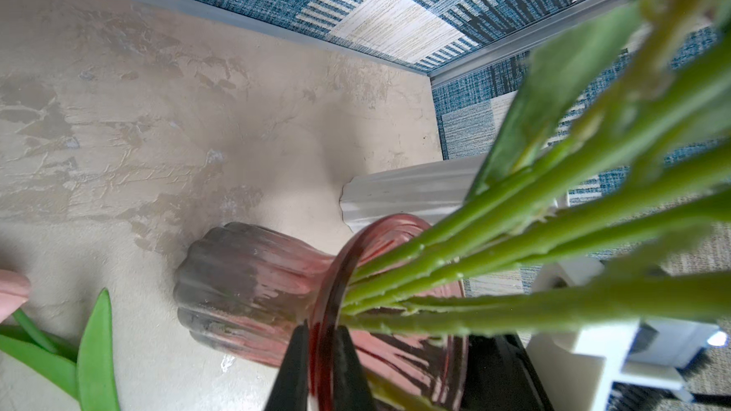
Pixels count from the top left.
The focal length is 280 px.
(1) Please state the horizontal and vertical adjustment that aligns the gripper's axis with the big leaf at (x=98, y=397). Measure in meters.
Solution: 0.163 m left, then 0.129 m down.
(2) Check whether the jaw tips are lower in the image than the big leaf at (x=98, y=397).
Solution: No.
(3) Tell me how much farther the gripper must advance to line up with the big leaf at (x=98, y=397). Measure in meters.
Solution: Around 0.050 m.
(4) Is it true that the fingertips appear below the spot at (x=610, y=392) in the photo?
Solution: No.
